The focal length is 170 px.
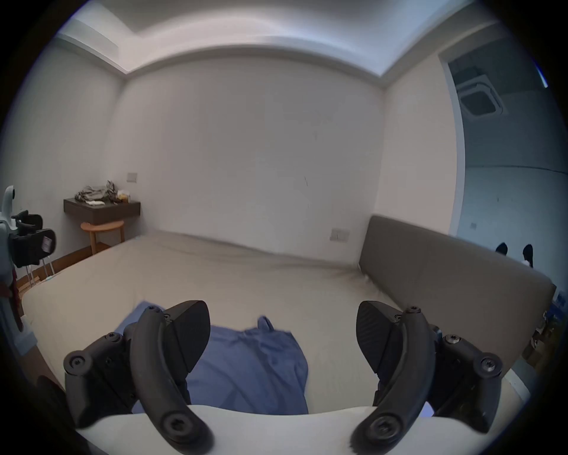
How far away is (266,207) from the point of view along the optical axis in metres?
1.39

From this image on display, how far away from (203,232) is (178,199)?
401 mm

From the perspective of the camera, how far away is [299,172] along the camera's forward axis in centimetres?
134.2

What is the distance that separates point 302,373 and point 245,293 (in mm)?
494

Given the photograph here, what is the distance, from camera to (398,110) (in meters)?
1.02

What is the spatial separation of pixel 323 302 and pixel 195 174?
1403mm

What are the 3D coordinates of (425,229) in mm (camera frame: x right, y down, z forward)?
(828, 8, 754)

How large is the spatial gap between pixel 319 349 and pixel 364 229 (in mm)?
1211

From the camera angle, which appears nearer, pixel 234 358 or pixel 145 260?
pixel 234 358

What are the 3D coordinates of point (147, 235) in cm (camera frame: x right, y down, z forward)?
(-120.5, 7.2, 116.5)

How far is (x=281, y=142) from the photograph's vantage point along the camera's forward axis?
4.213ft

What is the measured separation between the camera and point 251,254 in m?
1.32

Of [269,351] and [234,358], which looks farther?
[269,351]

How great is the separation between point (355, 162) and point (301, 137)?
1.710 ft

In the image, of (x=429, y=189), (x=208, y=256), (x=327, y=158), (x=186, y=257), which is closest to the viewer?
(x=429, y=189)

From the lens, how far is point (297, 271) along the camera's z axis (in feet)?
3.87

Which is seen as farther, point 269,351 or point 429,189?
point 429,189

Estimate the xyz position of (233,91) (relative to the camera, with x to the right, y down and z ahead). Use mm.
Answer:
(-464, -1240, 1154)

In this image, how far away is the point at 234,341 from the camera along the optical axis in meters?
0.49

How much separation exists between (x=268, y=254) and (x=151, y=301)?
3.146ft

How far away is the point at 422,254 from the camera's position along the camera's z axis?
72.6cm

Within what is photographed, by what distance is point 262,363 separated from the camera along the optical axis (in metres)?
0.42

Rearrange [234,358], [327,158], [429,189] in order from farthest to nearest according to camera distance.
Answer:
[327,158], [429,189], [234,358]
